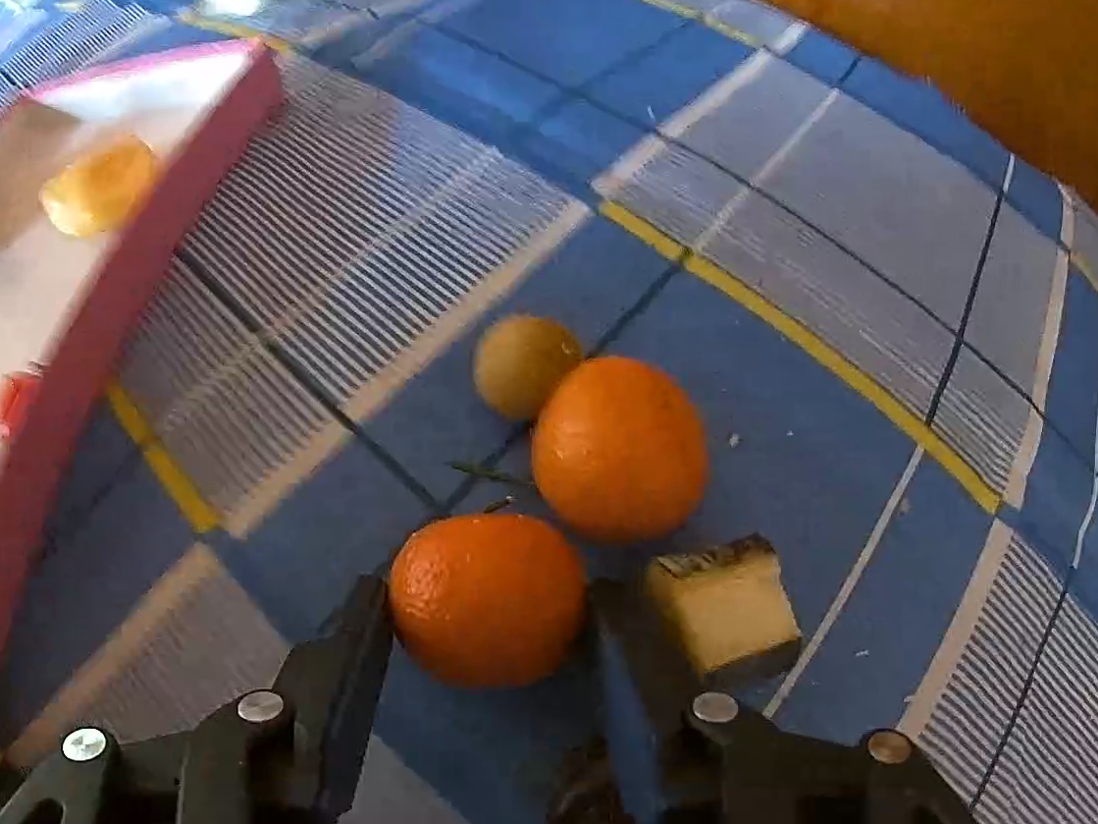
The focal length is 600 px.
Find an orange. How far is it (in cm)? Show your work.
Position in the image: (485, 593)
Endpoints: (390, 601), (584, 601)
Span in pixels = 584 − 390 = 194 px
Actual span ≈ 3.5 cm
Distance = focal length × actual span ÷ span in pixels = 600 × 3.5 ÷ 194 = 10.8 cm
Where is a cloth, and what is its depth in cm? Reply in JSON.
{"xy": [942, 274], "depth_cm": 17.2}
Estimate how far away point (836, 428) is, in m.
0.153
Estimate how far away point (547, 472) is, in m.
0.128
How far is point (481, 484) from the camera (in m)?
0.153
